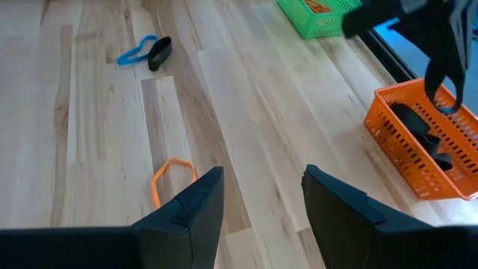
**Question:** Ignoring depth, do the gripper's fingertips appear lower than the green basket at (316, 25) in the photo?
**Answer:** yes

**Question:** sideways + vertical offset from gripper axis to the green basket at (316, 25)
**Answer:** 0.112 metres right and 0.085 metres up

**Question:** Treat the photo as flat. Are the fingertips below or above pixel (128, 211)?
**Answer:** above

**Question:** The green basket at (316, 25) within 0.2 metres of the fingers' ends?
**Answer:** no

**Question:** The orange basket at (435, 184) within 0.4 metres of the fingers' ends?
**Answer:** yes

